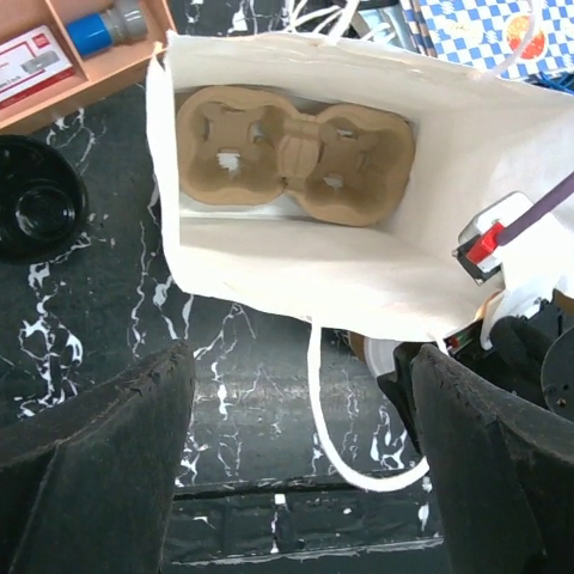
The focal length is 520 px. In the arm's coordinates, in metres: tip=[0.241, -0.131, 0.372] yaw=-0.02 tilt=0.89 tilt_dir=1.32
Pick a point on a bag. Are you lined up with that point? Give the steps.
Bag: pixel (521, 134)
Going straight down, the gripper lands at: (202, 303)
Gap right in the picture ≈ 0.163 m
Gap up in the picture ≈ 0.107 m
Picture right, in the arm's axes = (cos(yaw), sin(yaw)) = (cos(-0.02), sin(-0.02)) = (1.000, -0.020)
Picture up, in the arm's axes = (-sin(yaw), cos(yaw)) = (0.020, 1.000)
Move = gap right × picture right + gap up × picture up = 0.163 × (1.000, -0.020) + 0.107 × (0.020, 1.000) = (0.165, 0.104) m
Target = tip + move = (0.241, -0.131) + (0.165, 0.104) = (0.406, -0.027) m
Length of the move = √(0.165² + 0.104²) = 0.195 m
Lined up (within 0.02 m)? 0.195 ≥ 0.02, so no
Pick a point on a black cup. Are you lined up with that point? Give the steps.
Black cup: pixel (14, 184)
Going straight down, the gripper lands at: (202, 303)
Gap right in the picture ≈ -0.153 m
Gap up in the picture ≈ 0.098 m
Picture right, in the arm's axes = (cos(yaw), sin(yaw)) = (cos(-0.02), sin(-0.02)) = (1.000, -0.020)
Picture up, in the arm's axes = (-sin(yaw), cos(yaw)) = (0.020, 1.000)
Move = gap right × picture right + gap up × picture up = -0.153 × (1.000, -0.020) + 0.098 × (0.020, 1.000) = (-0.151, 0.101) m
Target = tip + move = (0.241, -0.131) + (-0.151, 0.101) = (0.090, -0.030) m
Length of the move = √((-0.151)² + 0.101²) = 0.182 m
Lined up (within 0.02 m)? 0.182 ≥ 0.02, so no
